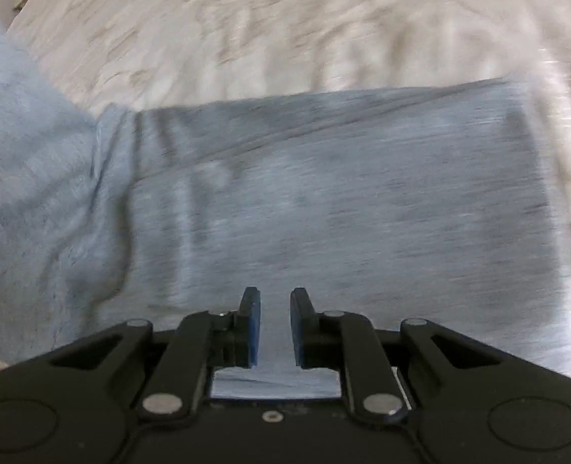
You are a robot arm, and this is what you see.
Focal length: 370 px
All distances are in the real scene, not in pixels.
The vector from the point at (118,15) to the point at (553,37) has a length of 51.0 cm.
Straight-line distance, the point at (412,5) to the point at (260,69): 13.5 cm.
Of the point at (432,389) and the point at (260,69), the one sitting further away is the point at (260,69).
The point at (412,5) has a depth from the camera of 24.4 cm.
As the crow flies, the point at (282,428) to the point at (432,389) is 3.1 cm.
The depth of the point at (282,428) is 5.4 cm.
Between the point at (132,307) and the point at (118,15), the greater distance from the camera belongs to the point at (118,15).
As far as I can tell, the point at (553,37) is 19.3 cm from the camera.
